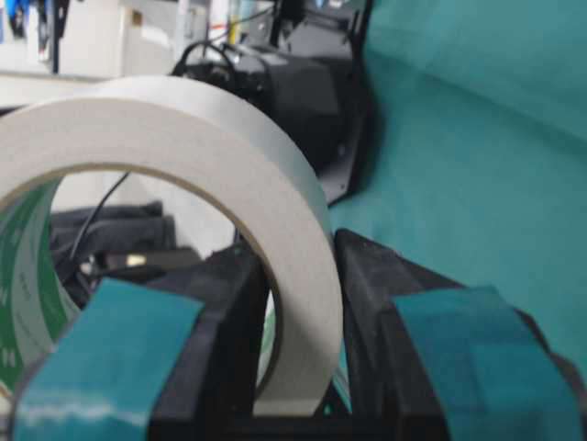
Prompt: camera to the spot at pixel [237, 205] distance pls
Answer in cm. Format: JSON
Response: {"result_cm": 12.0}

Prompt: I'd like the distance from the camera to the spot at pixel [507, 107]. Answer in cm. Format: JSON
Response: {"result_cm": 42.9}

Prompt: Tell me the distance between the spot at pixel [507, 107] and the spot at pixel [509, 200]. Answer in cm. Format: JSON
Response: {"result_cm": 6.7}

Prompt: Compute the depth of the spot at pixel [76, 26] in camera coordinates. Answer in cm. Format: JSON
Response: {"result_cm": 413.6}

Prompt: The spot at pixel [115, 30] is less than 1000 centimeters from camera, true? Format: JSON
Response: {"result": true}

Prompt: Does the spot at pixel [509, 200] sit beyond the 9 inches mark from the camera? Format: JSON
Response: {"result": true}

